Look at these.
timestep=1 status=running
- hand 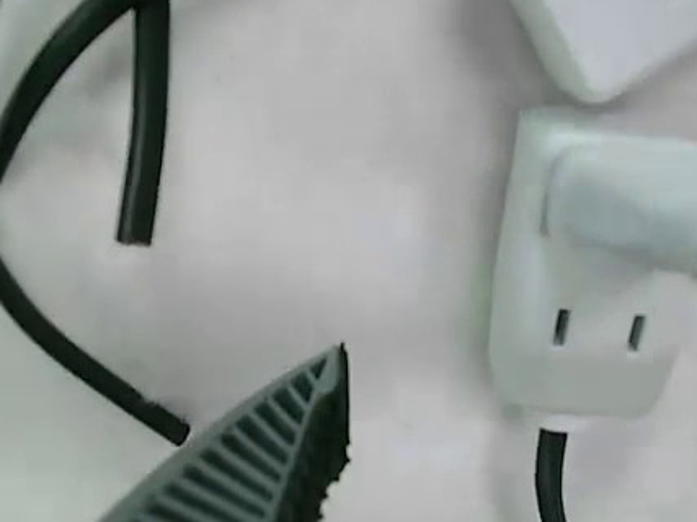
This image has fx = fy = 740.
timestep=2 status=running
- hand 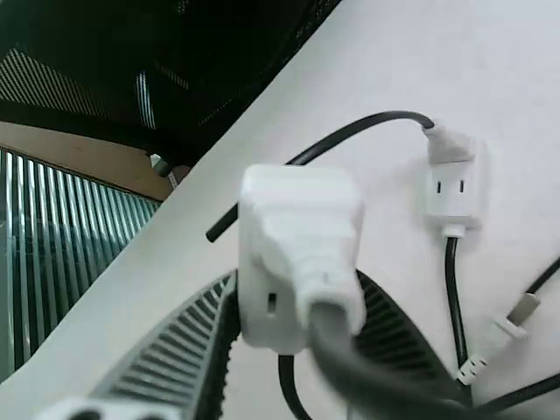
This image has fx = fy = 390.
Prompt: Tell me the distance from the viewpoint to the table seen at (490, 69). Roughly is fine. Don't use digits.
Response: Twenty-four centimetres

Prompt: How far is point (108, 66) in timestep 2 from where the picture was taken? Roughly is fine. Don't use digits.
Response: Forty-six centimetres

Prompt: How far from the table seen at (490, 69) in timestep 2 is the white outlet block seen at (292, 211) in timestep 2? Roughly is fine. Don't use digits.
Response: Twenty-one centimetres

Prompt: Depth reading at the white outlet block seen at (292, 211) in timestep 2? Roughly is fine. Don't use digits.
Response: Ten centimetres

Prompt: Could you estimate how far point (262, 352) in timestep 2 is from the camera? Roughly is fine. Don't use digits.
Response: Twenty-eight centimetres

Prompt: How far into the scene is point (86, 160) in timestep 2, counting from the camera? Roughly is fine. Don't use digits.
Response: Ninety-eight centimetres

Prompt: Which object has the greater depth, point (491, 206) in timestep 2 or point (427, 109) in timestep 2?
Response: Point (427, 109) in timestep 2

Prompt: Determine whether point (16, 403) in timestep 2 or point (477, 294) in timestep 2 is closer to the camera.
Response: Point (477, 294) in timestep 2

